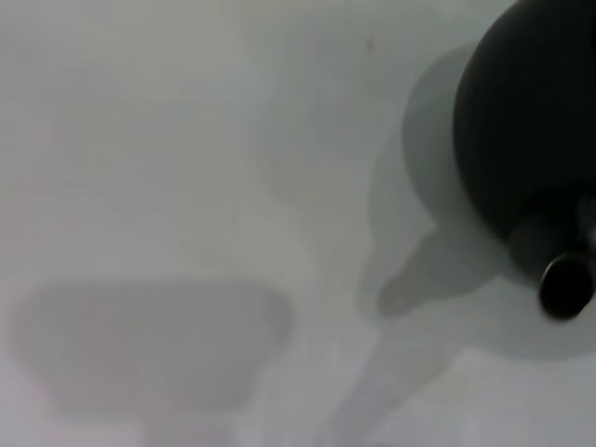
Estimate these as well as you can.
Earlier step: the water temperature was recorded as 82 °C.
Pick the farther one: the spot at pixel (362, 427) or the teapot located at (531, 121).
the spot at pixel (362, 427)
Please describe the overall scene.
A dark, rounded vessel with a short, open spout is partly visible at the right side of the view, above or resting on a pale, smooth surface. Several soft grey shadows fall across the surface, and the remainder of it appears largely empty.
hey which is further back, the spot at pixel (250, 148) or the spot at pixel (296, 356)
the spot at pixel (250, 148)
Check whether the spot at pixel (174, 20) lies at a greater depth than the spot at pixel (498, 200).
yep
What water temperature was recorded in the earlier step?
The recorded water temperature was 82 °C.
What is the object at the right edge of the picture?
A dark, rounded vessel with a spout, resembling a teapot
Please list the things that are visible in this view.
A dark spouted vessel, a pale surface and several shadows
